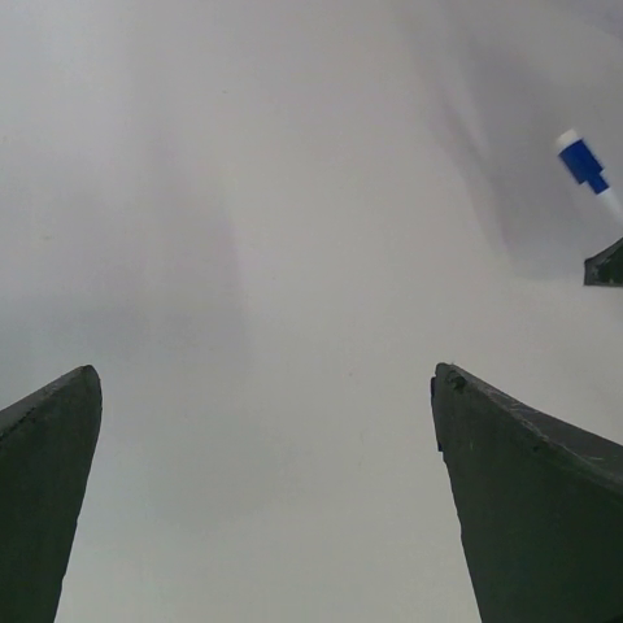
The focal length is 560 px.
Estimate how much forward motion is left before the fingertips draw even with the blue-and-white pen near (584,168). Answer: Estimated 19.5 cm.
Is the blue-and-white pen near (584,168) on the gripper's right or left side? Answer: Right.
